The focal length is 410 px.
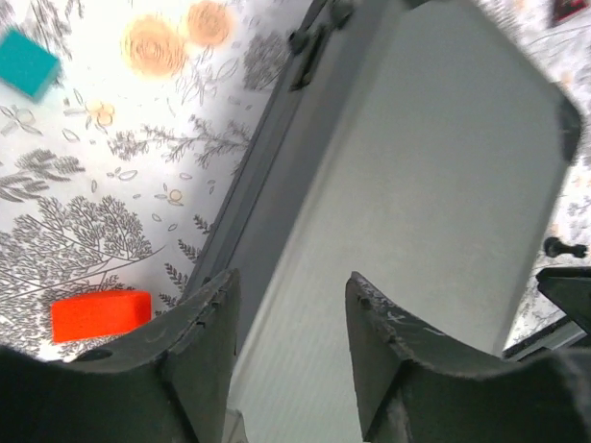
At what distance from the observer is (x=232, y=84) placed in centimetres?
28.4

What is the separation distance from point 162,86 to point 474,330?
25.8 centimetres

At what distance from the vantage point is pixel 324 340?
21.8cm

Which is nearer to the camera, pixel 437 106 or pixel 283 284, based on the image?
pixel 283 284

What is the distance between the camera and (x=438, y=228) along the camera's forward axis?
0.813 ft

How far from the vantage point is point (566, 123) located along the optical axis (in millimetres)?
297

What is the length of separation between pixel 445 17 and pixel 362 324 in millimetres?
210

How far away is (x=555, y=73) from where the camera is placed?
1.454 ft

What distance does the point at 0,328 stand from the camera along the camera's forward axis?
0.236m

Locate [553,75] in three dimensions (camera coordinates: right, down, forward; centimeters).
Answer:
(27.7, -15.7, 44.1)

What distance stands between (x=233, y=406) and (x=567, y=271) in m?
0.297

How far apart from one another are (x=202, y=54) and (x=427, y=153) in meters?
0.159

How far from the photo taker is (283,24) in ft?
0.973

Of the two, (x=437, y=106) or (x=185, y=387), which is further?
(x=437, y=106)

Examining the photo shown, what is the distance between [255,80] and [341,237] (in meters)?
0.141

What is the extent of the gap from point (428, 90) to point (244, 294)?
0.498 ft

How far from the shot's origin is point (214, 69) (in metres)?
0.278

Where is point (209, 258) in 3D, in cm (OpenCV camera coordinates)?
(-5.3, 2.3, 25.6)

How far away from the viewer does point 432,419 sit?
5.3cm

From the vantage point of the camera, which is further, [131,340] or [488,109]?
[488,109]

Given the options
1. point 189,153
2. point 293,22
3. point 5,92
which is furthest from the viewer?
point 293,22

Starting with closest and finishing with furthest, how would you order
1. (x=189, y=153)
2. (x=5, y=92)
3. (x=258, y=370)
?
(x=258, y=370) < (x=5, y=92) < (x=189, y=153)

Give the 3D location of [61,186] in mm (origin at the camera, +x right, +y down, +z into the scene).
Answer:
(-139, -20, 243)
